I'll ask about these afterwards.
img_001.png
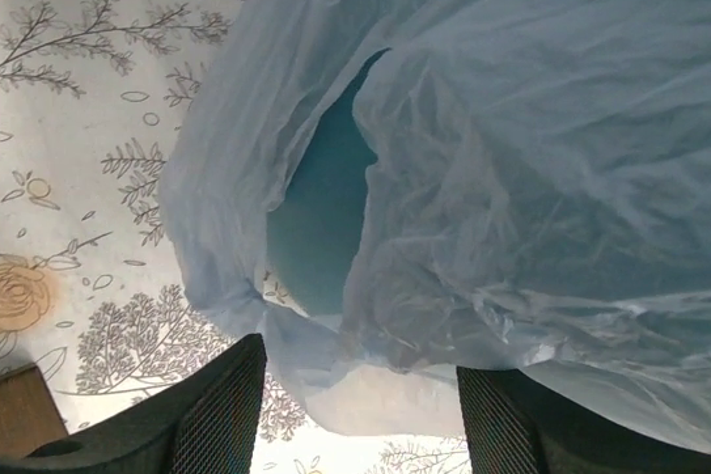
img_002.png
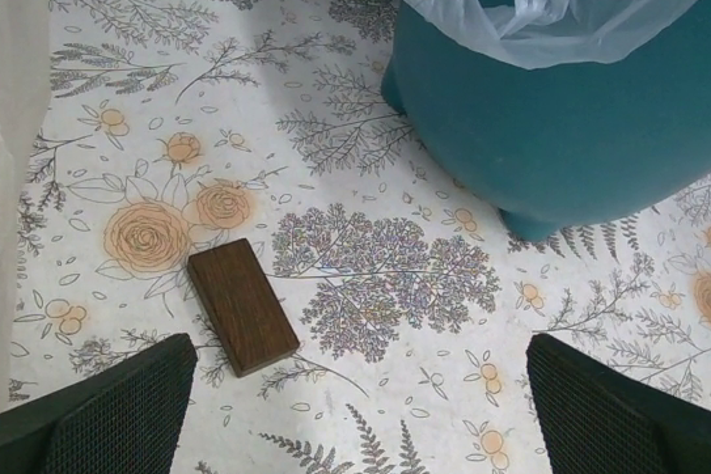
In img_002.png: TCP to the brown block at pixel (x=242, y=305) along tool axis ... 0.071 metres
